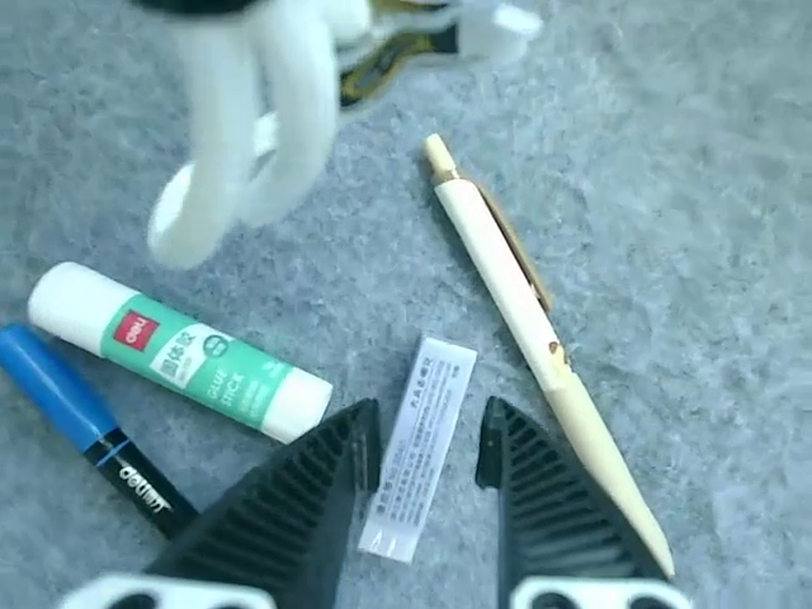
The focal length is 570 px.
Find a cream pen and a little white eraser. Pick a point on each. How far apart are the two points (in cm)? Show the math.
Cream pen: pixel (525, 330), depth ≈ 15.8 cm
Little white eraser: pixel (420, 458), depth ≈ 15.4 cm
Gap across the image ≈ 4.5 cm
Depth gap = 15.8 - 15.4 = 0.4 cm
Total distance = sqrt(gap across the image^2 + depth gap^2) = sqrt(4.5^2 + 0.4^2) = 4.5 cm
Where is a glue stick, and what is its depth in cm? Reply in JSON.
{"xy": [176, 362], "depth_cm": 15.0}
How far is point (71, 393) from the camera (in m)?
0.15
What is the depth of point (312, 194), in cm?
16.7
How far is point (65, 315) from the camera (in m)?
0.15
